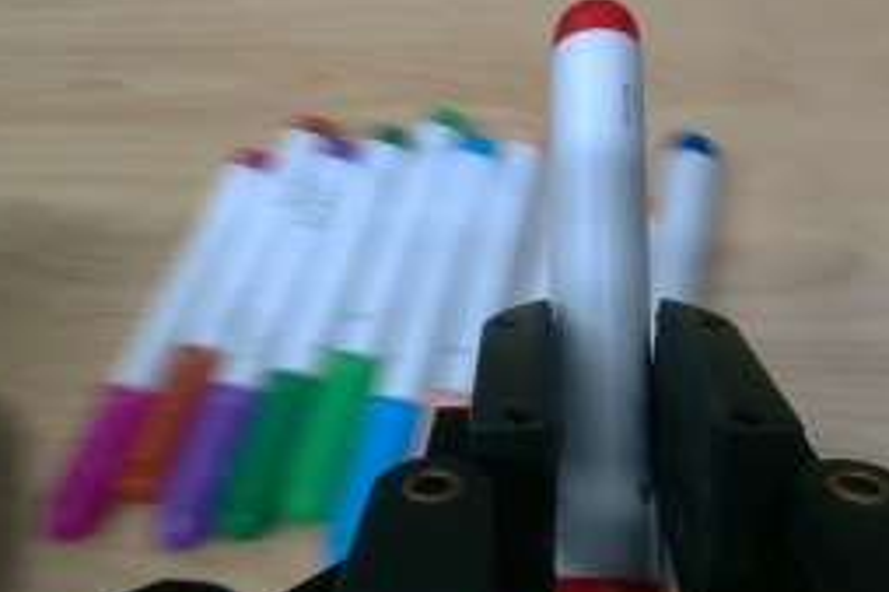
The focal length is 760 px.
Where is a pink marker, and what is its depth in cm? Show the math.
Pixel: (134, 380)
Opposite edges: (60, 538), (249, 151)
Span in the image = sqrt((249 - 60)^2 + (538 - 151)^2) = 431 px
Actual span ≈ 13.2 cm
Distance = focal length * actual span / span in the image = 760 * 13.2 / 431 = 23.3 cm
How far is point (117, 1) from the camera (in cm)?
33.6
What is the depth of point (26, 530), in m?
0.230
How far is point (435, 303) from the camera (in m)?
0.212
